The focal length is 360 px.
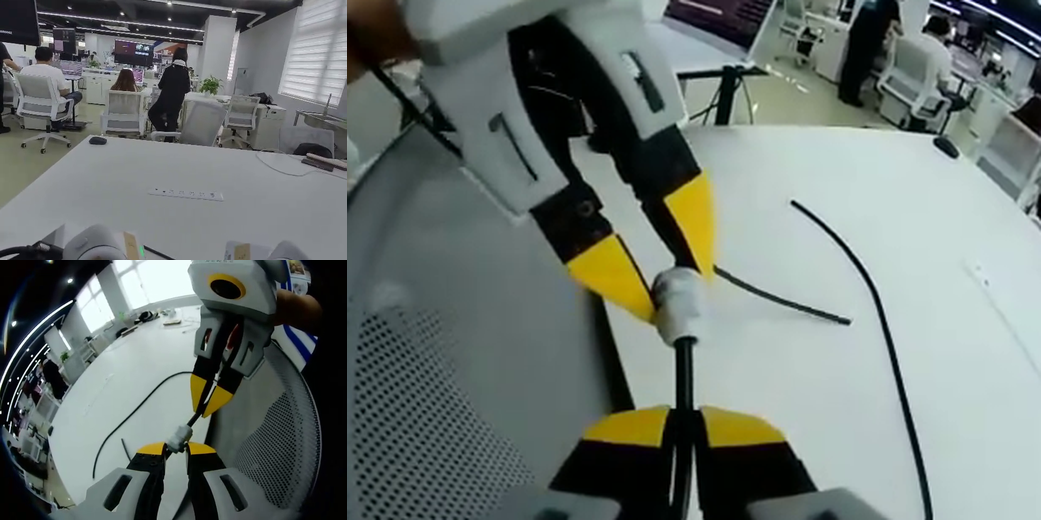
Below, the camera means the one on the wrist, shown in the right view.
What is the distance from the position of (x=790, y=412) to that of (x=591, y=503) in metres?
0.28

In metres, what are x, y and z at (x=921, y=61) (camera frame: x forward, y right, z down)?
(2.005, 1.760, -1.510)

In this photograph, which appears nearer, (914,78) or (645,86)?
(645,86)

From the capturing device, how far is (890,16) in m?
2.47

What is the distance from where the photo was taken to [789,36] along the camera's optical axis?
414.3 centimetres

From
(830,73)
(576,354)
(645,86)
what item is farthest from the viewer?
(830,73)

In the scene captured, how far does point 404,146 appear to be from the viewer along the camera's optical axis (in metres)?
0.16

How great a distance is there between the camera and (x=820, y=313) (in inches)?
15.02

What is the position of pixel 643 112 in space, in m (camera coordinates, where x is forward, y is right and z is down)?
(0.128, -0.019, -0.057)

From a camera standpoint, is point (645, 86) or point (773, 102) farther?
point (773, 102)

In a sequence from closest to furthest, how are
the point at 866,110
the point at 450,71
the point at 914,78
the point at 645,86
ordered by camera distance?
the point at 450,71, the point at 645,86, the point at 914,78, the point at 866,110

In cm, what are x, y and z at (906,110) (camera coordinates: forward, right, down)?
(261.1, 194.0, -134.5)

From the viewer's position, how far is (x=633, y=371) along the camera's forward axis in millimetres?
309

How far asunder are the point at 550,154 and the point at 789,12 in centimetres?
525.7

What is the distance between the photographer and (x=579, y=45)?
104 mm

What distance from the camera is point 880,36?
8.812 feet

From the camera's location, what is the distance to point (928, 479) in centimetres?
25.1

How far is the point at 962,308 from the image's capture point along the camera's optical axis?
0.42 m

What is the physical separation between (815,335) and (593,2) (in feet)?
1.18

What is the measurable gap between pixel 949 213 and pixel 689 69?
590 millimetres

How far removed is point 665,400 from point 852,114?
12.254 feet

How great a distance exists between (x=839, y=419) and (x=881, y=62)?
392.2 centimetres

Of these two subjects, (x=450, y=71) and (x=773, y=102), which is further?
(x=773, y=102)
